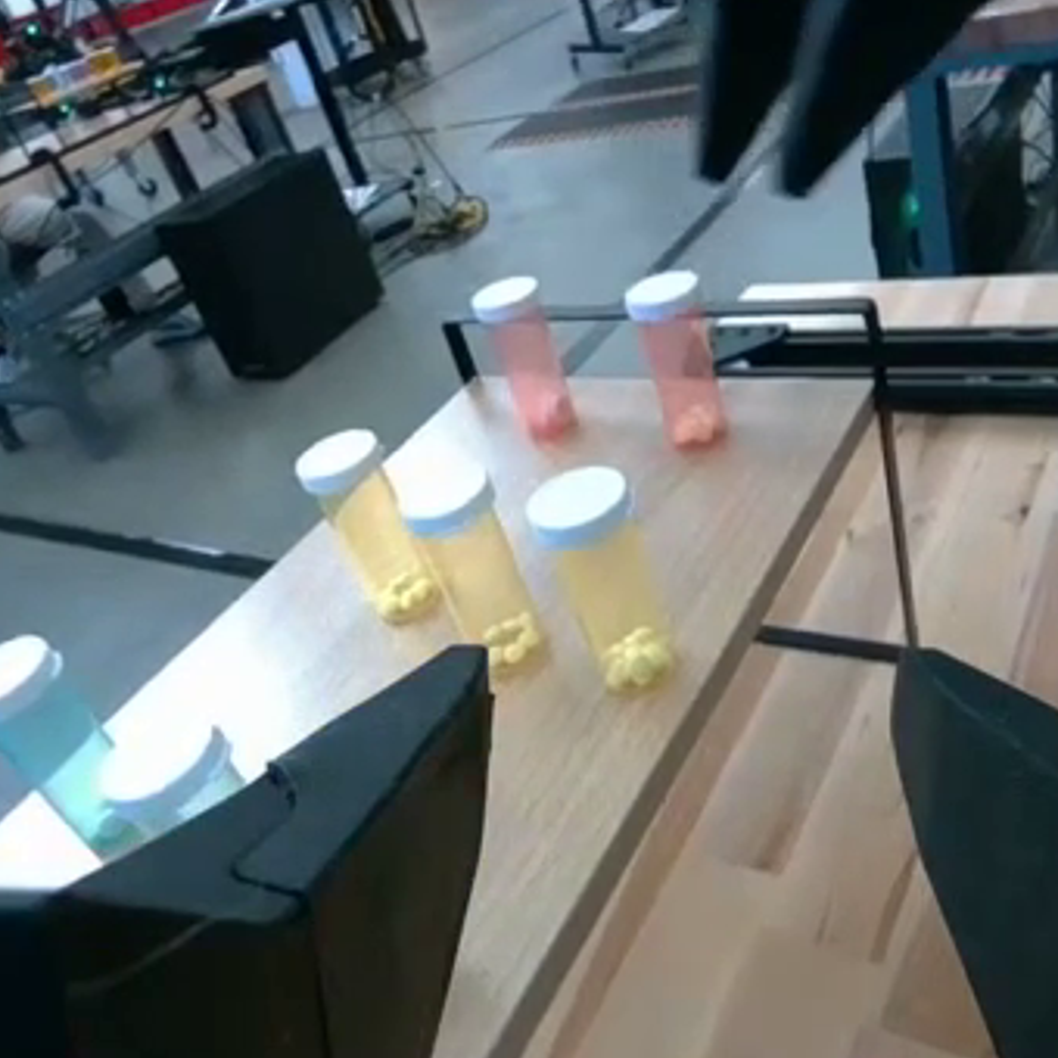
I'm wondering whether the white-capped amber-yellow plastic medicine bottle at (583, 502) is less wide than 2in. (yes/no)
yes
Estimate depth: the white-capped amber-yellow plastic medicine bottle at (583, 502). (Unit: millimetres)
253mm or so.
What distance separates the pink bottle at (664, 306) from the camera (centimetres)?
I'd estimate 34.7cm.
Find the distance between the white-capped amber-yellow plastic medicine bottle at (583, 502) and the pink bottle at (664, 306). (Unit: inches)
It comes to 4.7in.
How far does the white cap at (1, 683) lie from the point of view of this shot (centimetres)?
It's roughly 25.8cm from the lens.
